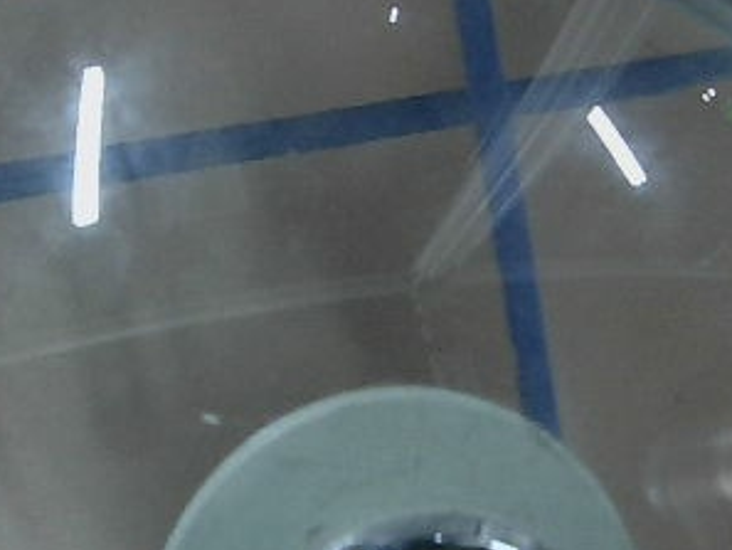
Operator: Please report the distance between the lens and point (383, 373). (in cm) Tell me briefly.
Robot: I'd estimate 30.7 centimeters.
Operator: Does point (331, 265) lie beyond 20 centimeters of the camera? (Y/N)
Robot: Y
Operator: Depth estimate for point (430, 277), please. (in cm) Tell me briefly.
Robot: I'd estimate 30.6 centimeters.
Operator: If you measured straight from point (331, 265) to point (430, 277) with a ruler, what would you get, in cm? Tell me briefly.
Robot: I'd say 2.7 centimeters.
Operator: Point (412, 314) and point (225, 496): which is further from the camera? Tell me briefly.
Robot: Point (412, 314) is the farther one.
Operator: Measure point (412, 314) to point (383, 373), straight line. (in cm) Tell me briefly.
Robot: ~1.8 centimeters
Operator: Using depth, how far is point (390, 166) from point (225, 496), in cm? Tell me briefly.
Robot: 15.8 centimeters or so.
